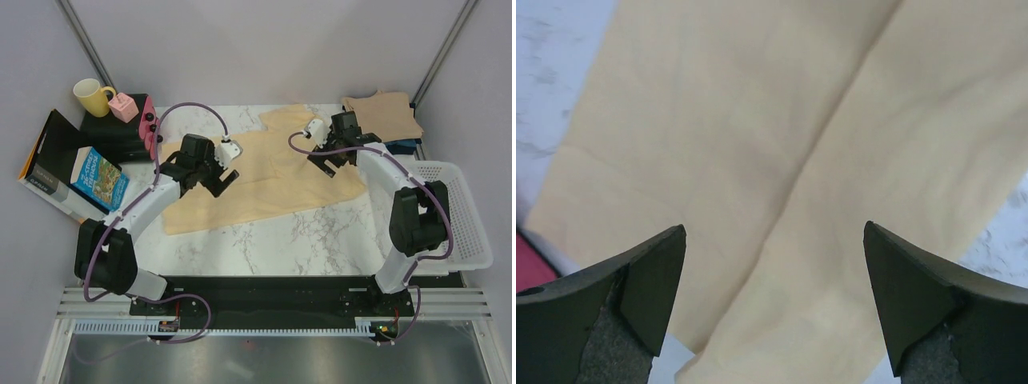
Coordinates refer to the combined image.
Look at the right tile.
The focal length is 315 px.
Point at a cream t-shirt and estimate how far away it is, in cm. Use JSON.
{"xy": [780, 144], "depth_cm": 27.0}
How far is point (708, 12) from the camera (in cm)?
27.2
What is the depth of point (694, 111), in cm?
28.7
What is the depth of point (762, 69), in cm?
26.7
